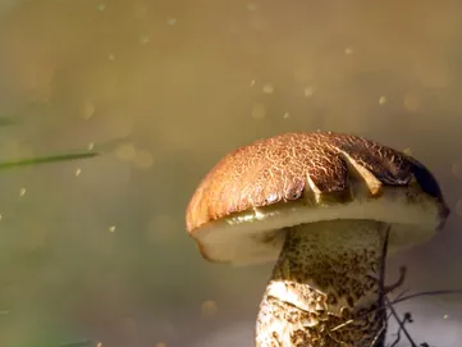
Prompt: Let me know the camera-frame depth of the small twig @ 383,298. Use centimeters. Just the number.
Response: 33.1

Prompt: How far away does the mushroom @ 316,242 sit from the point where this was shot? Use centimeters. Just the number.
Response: 32.8

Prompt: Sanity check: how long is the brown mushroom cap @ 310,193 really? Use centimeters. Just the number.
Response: 7.6

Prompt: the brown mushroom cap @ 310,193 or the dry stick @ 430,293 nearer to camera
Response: brown mushroom cap

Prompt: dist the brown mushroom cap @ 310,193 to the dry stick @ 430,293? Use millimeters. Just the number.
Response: 75

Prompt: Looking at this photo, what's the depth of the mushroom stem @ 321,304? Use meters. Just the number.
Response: 0.322

